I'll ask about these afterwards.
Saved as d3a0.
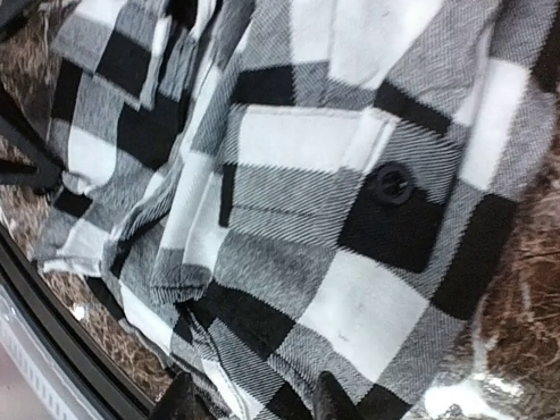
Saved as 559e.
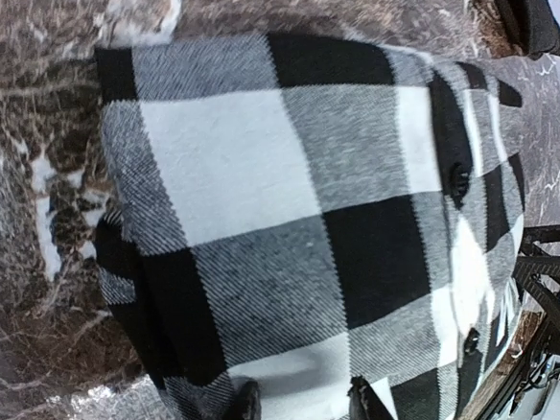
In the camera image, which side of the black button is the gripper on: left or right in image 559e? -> left
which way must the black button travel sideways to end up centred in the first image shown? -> left
